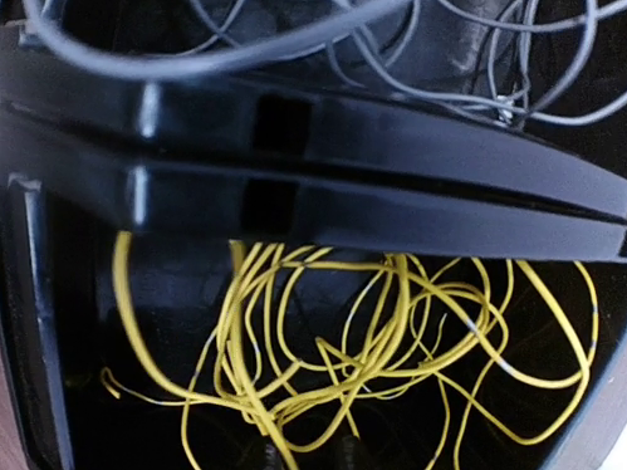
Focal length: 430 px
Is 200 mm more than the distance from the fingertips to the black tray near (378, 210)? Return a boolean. True
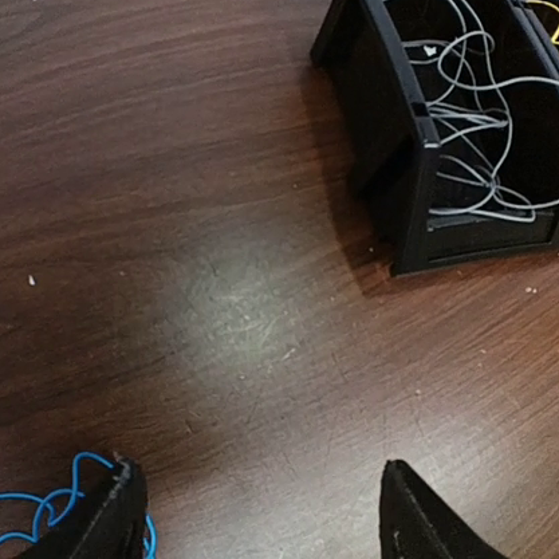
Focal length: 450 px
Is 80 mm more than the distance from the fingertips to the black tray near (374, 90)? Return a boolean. False
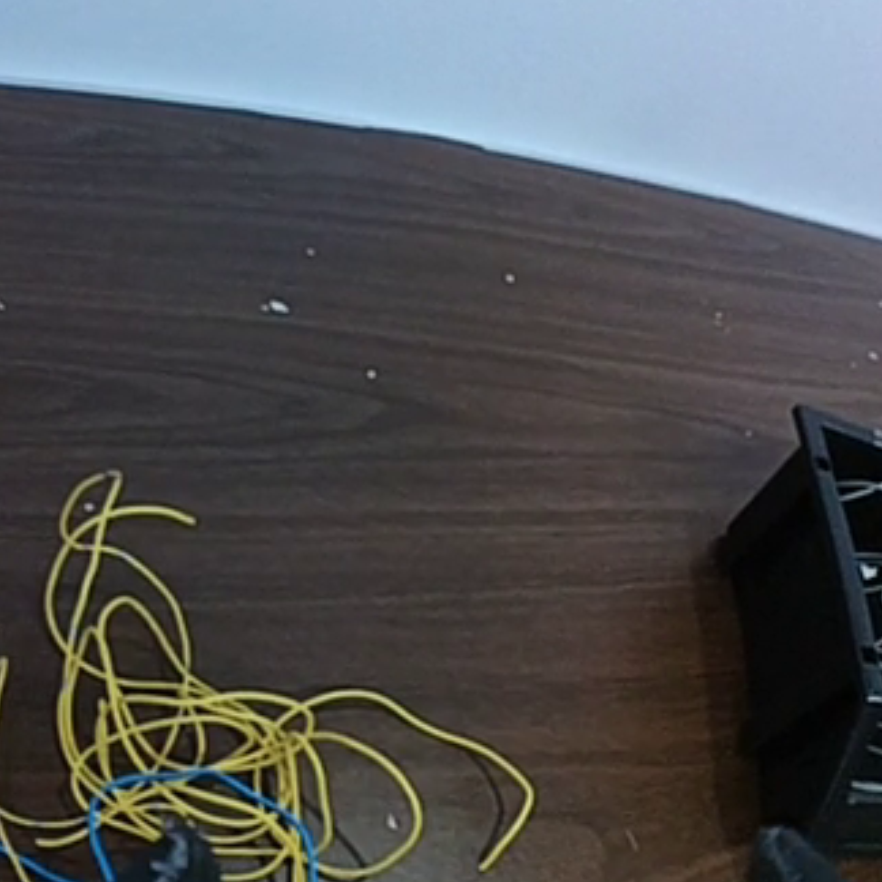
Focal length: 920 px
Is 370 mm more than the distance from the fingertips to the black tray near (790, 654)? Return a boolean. True
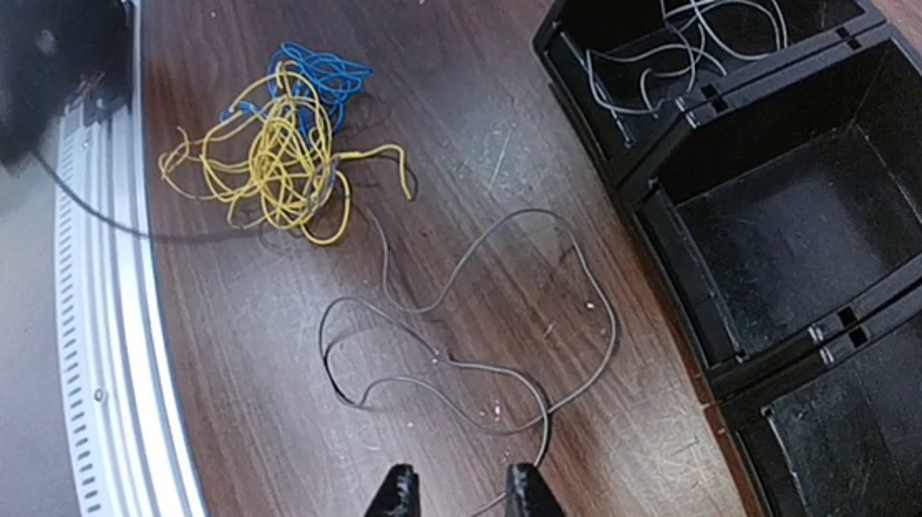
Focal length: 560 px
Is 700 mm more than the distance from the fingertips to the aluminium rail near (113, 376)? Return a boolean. True
